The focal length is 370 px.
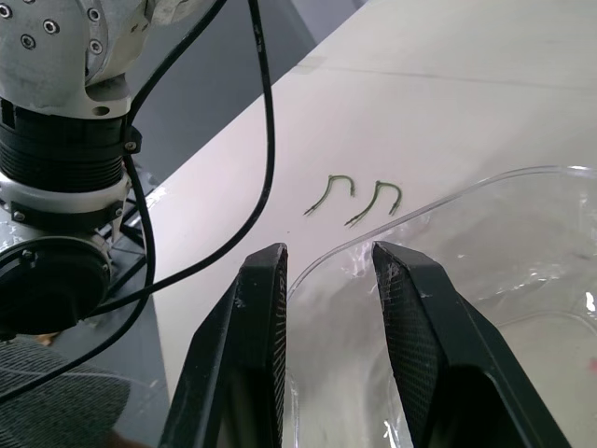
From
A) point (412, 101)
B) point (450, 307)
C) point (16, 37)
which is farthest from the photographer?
point (412, 101)

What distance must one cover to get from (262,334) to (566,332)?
7.12 inches

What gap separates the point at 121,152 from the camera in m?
0.19

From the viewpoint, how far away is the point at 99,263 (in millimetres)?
208

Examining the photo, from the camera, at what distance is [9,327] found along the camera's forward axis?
0.20m

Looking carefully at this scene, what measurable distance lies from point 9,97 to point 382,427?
238 mm

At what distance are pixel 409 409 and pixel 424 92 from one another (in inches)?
15.06

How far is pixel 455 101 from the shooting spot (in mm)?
349

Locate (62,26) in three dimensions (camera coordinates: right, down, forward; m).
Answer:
(-0.091, -0.076, 0.138)

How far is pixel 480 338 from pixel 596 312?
159 mm

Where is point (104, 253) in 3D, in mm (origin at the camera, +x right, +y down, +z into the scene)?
(-116, 17, 213)

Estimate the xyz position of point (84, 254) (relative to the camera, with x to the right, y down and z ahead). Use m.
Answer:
(-0.120, 0.017, 0.200)

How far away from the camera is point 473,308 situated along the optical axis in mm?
66

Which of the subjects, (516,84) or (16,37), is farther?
(516,84)

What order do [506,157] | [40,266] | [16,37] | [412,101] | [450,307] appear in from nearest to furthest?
[450,307] < [16,37] < [40,266] < [506,157] < [412,101]

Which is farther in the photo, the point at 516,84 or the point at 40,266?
the point at 516,84

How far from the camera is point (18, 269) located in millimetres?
183

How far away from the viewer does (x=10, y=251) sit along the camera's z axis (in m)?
0.18

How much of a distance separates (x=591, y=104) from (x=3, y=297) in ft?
1.28

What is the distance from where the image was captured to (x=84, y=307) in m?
0.21

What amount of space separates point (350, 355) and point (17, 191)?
20.7 cm

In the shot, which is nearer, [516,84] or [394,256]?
[394,256]

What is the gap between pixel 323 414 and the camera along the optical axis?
217 millimetres
